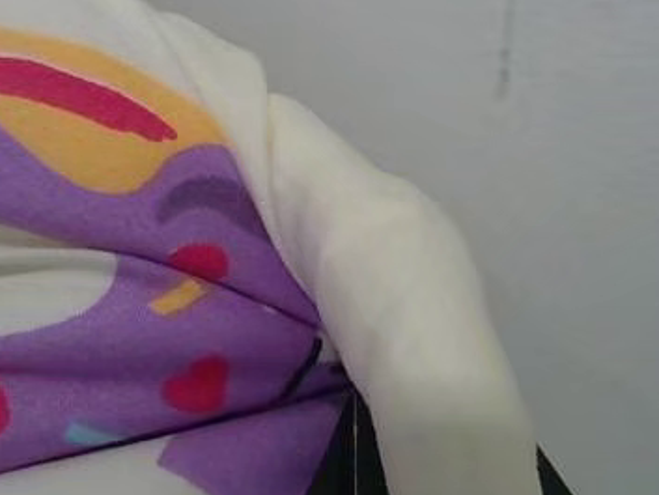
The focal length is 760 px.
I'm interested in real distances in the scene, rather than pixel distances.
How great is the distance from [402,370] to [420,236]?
18 millimetres

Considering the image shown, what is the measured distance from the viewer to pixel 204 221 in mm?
104

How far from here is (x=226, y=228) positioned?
104 millimetres

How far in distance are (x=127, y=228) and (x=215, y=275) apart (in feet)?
0.041

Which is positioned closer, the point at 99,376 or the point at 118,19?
the point at 99,376

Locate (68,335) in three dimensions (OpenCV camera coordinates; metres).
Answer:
(-0.031, 0.011, 0.093)

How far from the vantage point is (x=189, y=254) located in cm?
10.2

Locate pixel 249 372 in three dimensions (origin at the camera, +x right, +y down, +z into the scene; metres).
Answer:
(-0.011, 0.016, 0.101)

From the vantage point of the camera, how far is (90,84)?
0.110m

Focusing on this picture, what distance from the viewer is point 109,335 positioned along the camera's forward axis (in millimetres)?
95

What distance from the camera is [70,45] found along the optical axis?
11.4 cm

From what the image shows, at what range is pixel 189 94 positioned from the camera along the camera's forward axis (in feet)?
0.368

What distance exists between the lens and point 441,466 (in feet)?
0.223

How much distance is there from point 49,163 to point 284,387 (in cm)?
4.2

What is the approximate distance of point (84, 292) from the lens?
0.097 metres

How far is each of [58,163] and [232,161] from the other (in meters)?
0.022

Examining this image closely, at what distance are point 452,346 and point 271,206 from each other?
0.037 metres

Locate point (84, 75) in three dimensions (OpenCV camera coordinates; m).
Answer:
(-0.034, -0.024, 0.110)
